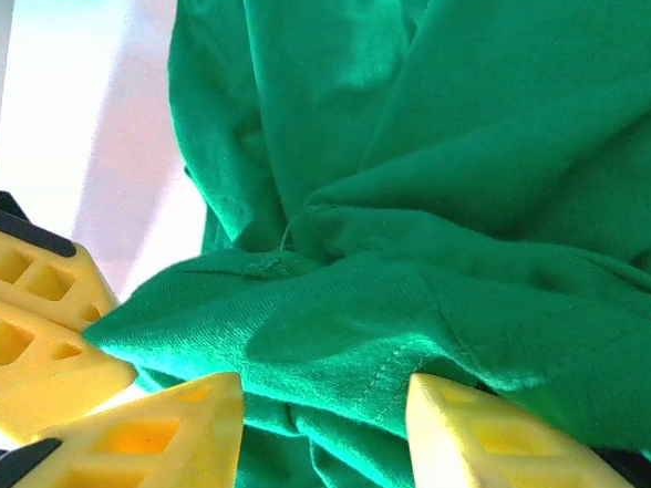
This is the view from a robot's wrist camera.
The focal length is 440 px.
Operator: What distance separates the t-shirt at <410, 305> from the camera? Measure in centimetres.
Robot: Depth: 8.7 cm.
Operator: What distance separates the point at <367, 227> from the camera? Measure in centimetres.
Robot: Depth: 14.6 cm.
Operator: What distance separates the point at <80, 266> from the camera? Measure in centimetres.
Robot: Depth: 12.8 cm.
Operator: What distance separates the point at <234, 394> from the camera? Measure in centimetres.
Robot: Depth: 8.5 cm.
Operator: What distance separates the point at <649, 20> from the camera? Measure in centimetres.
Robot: Depth: 13.4 cm.
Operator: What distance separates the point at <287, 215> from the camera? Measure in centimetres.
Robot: Depth: 20.4 cm.
